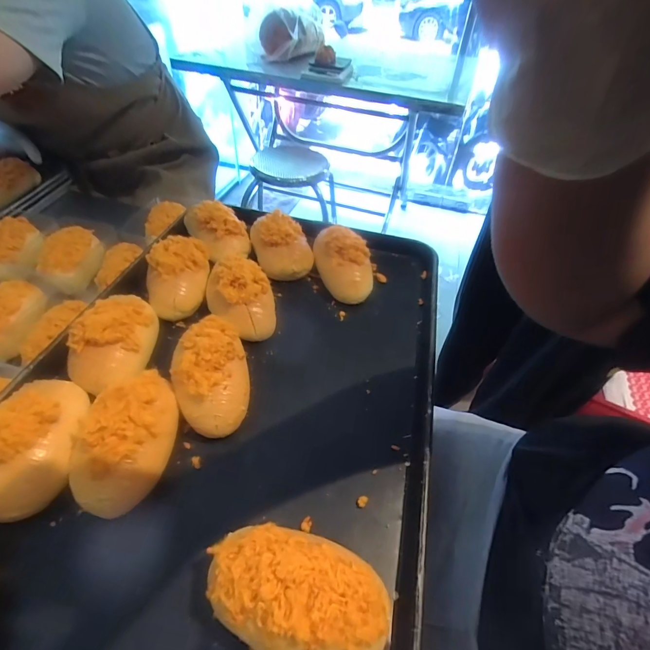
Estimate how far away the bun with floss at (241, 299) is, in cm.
44.7
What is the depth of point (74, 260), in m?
0.55
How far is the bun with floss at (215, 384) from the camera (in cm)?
37.3
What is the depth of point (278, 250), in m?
0.51
